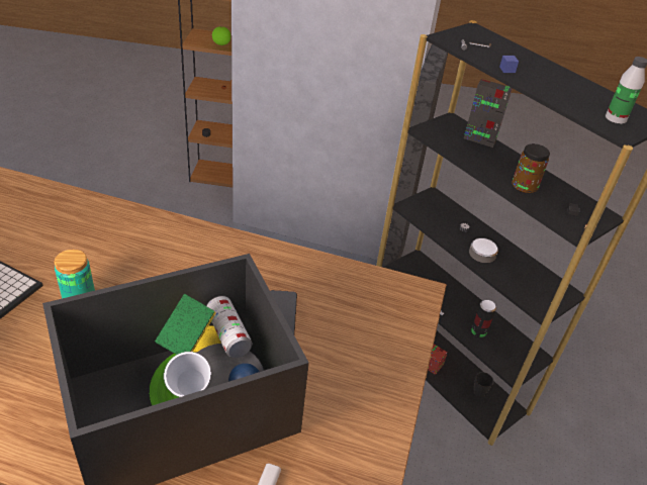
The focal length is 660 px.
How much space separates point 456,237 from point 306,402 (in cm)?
96.4

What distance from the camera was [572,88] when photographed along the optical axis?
1658mm

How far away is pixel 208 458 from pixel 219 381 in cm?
14.6

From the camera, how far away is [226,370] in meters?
1.295

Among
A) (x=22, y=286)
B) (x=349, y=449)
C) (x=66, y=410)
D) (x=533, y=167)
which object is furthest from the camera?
(x=533, y=167)

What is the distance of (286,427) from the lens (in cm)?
125.7

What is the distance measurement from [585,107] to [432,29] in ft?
2.737

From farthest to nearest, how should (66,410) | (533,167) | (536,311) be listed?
(536,311) > (533,167) > (66,410)

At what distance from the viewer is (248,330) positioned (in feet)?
4.768

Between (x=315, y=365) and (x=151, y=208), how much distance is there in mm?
670

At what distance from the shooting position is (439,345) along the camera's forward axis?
2560 mm

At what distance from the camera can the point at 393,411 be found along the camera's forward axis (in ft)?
4.417

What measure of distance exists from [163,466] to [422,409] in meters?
1.356

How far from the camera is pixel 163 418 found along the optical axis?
3.508 feet

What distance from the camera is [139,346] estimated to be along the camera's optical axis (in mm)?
1361

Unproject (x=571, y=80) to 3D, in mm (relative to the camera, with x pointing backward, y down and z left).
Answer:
(-1692, -419, -641)

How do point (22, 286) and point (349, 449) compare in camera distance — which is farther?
point (22, 286)

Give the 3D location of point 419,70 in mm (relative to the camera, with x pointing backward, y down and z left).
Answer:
(-1879, -494, -274)

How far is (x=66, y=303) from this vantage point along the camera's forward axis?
3.953 ft

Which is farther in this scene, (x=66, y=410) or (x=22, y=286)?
(x=22, y=286)

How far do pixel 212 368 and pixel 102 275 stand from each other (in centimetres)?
44.5

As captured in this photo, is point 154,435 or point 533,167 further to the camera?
point 533,167

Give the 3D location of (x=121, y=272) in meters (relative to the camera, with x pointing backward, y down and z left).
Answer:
(-1.578, 0.072, 0.486)
